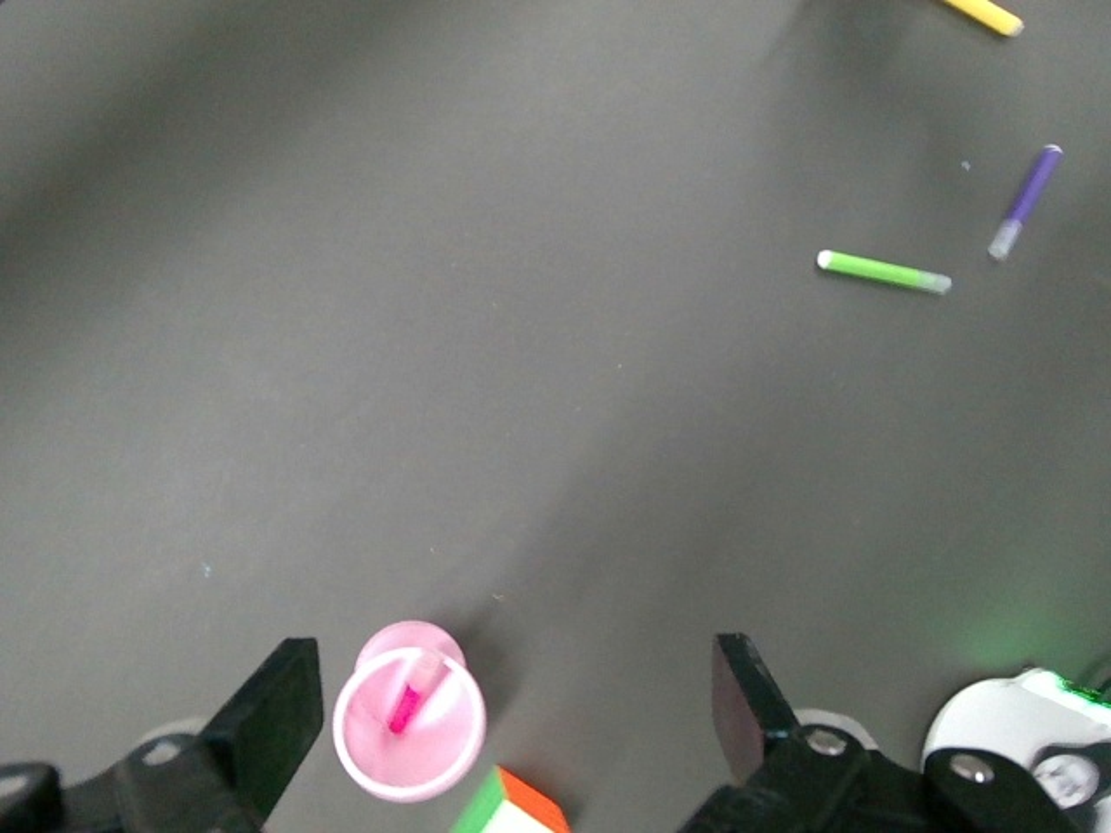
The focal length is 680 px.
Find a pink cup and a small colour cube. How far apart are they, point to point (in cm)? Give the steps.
Pink cup: at (414, 764), depth ≈ 43.0 cm
Small colour cube: at (507, 806), depth ≈ 45.3 cm
Offset across the image ≈ 7.1 cm
Depth offset = 45.3 - 43.0 = 2.3 cm
Distance = √(offset across the image² + depth offset²) = √(7.1² + 2.3²) = 7.5 cm
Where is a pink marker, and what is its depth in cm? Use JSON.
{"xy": [429, 669], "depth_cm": 43.7}
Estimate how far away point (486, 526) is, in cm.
52.3
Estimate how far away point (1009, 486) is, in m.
0.625
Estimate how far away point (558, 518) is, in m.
0.535
